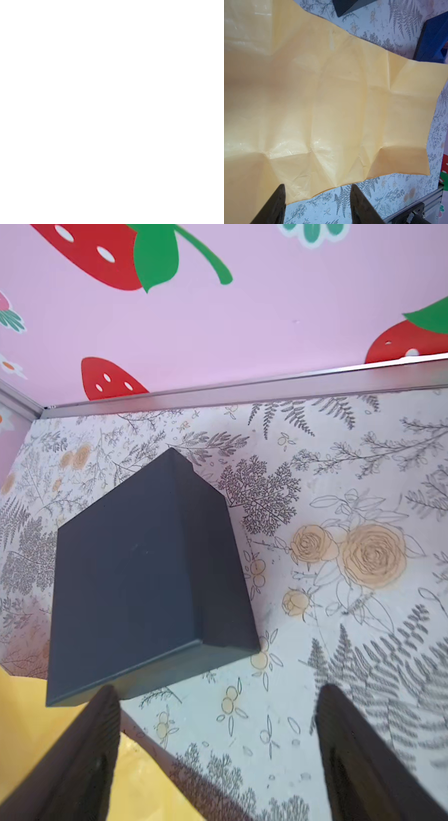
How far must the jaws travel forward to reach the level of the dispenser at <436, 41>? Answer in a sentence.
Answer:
Moving straight along its axis, the tool tip reaches the level of the dispenser at <436, 41> after 306 millimetres.
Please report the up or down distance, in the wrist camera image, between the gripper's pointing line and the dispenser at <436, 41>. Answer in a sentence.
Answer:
The TCP, moving up or down in the tool frame to center on the dispenser at <436, 41>, needs to go 109 millimetres up.
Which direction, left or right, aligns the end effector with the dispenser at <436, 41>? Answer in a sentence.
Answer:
The lateral correction needed for the dispenser at <436, 41> is to the right.
